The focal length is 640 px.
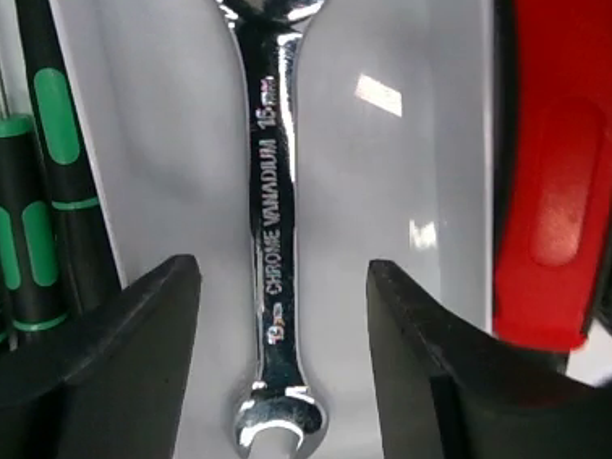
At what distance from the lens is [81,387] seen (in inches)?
2.95

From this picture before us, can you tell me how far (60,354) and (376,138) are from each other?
0.095 meters

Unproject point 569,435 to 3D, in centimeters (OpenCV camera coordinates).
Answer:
(1.8, 1.4, 4.5)

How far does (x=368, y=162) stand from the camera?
15.9 cm

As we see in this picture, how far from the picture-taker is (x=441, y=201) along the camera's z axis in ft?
0.541

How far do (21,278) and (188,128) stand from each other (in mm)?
53

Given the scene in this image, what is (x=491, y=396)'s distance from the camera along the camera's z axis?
0.068 meters

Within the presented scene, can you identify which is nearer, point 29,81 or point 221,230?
point 29,81

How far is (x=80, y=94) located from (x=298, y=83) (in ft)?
0.162

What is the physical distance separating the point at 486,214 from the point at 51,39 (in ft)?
0.350

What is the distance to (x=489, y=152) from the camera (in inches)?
5.85

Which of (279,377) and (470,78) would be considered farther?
(279,377)

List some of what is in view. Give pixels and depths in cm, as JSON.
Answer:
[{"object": "silver wrench", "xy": [271, 173], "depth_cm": 15.4}]

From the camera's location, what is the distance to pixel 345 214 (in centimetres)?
16.4

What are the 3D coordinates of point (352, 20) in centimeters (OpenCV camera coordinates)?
(1.1, -4.8, 14.4)

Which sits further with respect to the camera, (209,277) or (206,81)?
(209,277)

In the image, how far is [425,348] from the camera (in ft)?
0.297

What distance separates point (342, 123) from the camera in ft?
0.505
